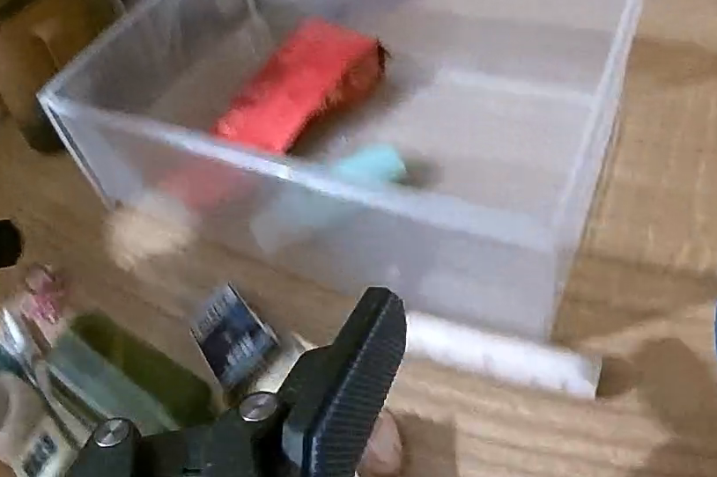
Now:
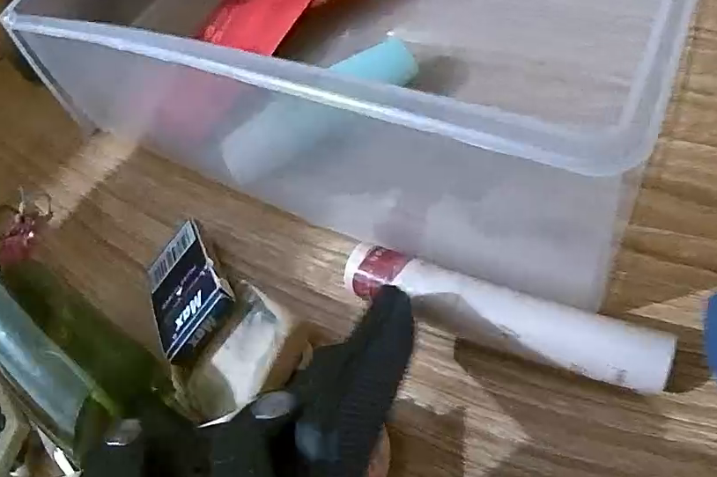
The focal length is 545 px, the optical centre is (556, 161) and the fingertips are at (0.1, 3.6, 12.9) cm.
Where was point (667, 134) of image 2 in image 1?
[594, 216]
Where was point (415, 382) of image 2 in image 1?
[417, 398]
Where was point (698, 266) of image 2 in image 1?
[621, 311]
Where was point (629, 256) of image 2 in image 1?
[568, 305]
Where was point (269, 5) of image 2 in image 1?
[276, 110]
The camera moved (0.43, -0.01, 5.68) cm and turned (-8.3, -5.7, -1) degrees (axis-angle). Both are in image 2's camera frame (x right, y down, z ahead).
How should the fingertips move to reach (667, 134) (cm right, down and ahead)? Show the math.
Match in image 1: (594, 216)
Lens distortion: too large to triangulate
Depth ≈ 16.8 cm
Right of the camera = (x - centre x) * depth / focal length = (667 - 556) * 16.8 / 545 = 3.4 cm
Down from the camera = (y - centre y) * depth / focal length = (134 - 161) * 16.8 / 545 = -0.8 cm
From the fingertips = (right, down, depth) - fingertips = (3.4, -0.8, 16.8) - (0.1, 3.6, 12.9) = (3.3, -4.4, 3.9) cm
Is that point where the fingertips would close? no
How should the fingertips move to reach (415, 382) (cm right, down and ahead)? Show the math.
Match in image 1: (417, 398)
Lens distortion: too large to triangulate
Depth ≈ 12.4 cm
Right of the camera ≈ -3.5 cm
Down from the camera ≈ 5.5 cm
From the fingertips = (right, down, depth) - fingertips = (-3.5, 5.5, 12.4) - (0.1, 3.6, 12.9) = (-3.6, 1.9, -0.5) cm
Is that point where the fingertips would close? maybe
